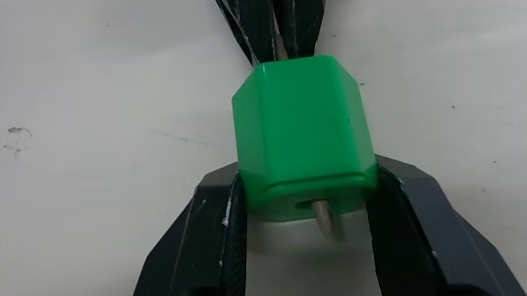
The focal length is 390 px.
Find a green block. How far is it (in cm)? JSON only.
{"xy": [305, 152], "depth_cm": 7.7}
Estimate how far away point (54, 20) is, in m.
0.128
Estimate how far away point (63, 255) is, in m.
0.102
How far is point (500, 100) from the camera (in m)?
0.105
